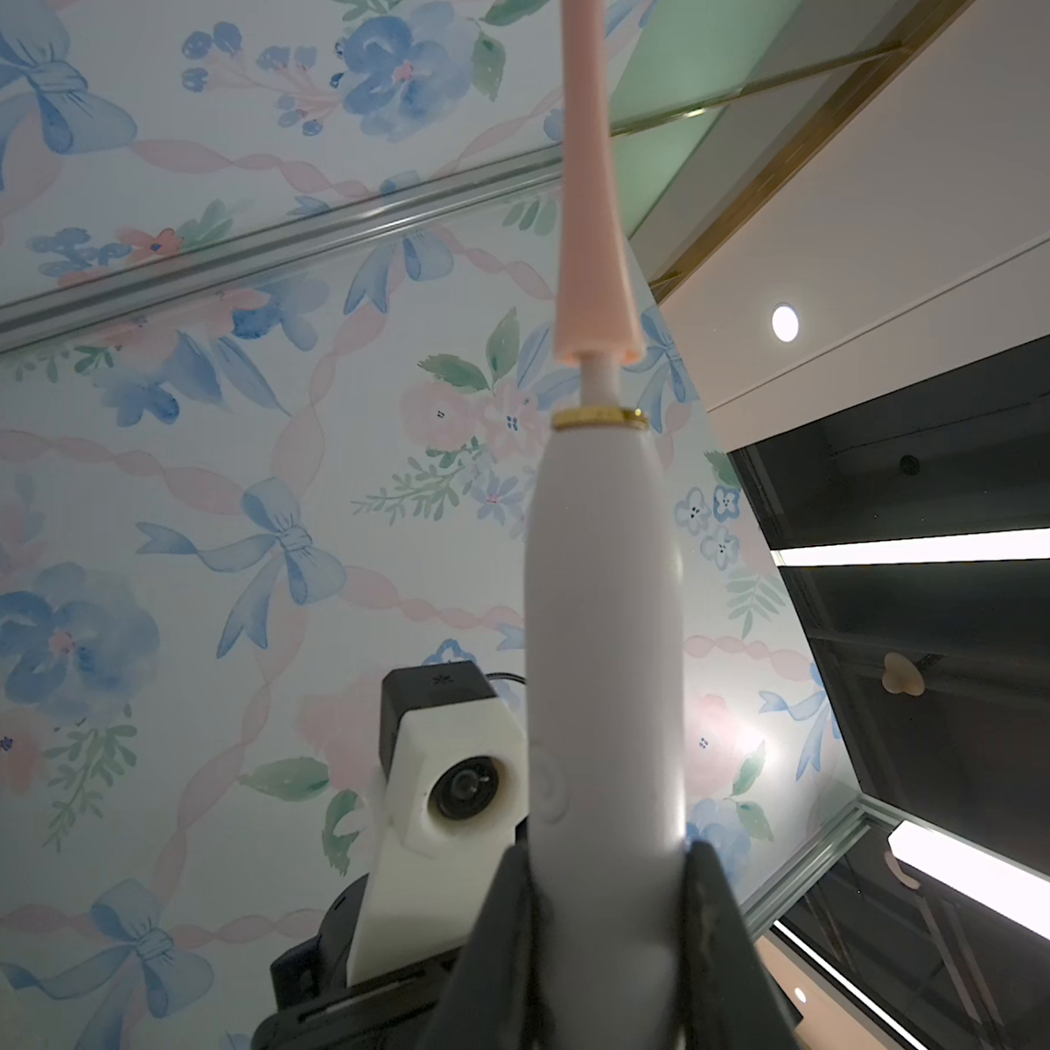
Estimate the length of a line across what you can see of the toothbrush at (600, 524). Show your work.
Real span ≈ 1.8 cm
Opposite edges: (530, 526), (669, 524)
Span in the image = √((669 − 530)² + (526 − 524)²) = 139 px
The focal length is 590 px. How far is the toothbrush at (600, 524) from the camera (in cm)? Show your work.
Depth = focal length × real span / span in the image = 590 × 1.8 / 139 = 7.6 cm
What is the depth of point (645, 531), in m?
0.07
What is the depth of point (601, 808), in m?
0.07
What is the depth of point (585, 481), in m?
0.07
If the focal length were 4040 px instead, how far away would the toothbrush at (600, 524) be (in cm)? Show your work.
Depth = focal length × real span / span in the image = 4040 × 1.8 / 139 = 52.3 cm
